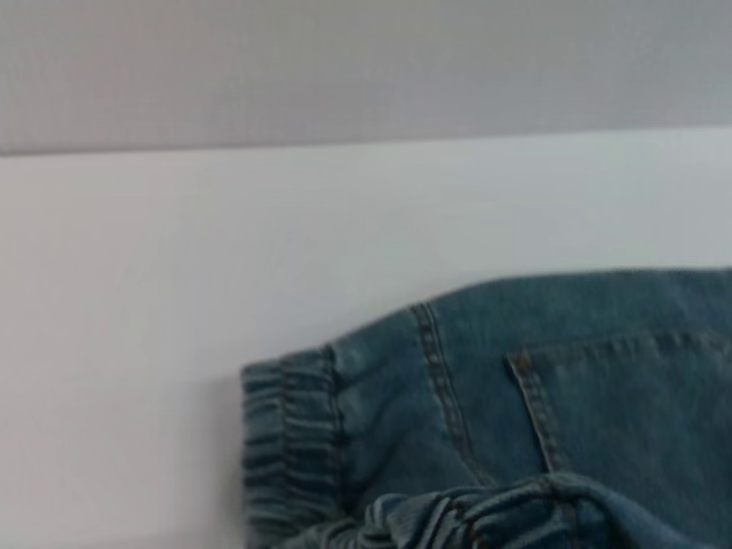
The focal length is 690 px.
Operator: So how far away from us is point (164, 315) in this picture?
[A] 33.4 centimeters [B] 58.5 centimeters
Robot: A
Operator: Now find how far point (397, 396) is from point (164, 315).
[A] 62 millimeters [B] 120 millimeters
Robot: B
